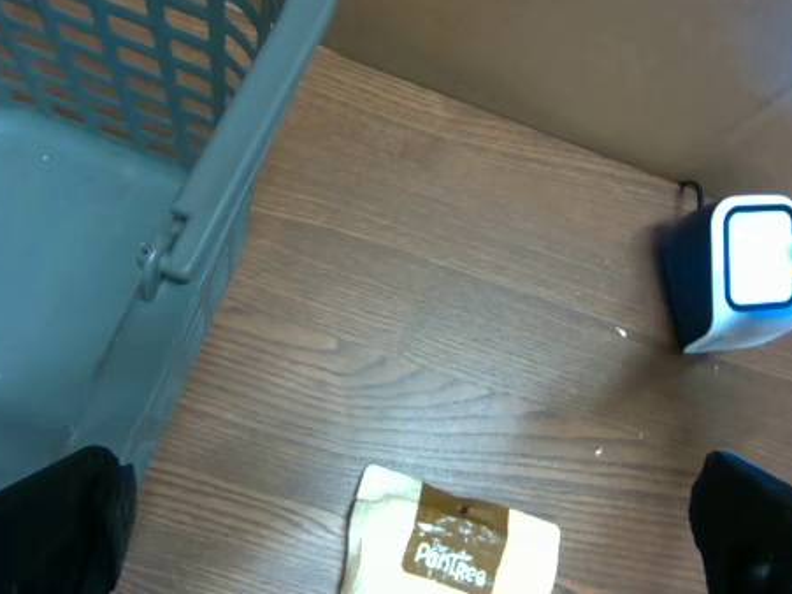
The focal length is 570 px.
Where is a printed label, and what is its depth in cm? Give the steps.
Pixel: (457, 540)
Endpoints: (414, 529), (502, 554)
Apparent span = sqrt((502 - 414)^2 + (554 - 529)^2) = 91 px
Physical span: about 6.7 cm
Distance = focal length * physical span / apparent span = 570 * 6.7 / 91 = 42.0 cm
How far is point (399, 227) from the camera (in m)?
0.490
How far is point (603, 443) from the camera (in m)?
0.468
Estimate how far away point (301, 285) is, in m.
0.458
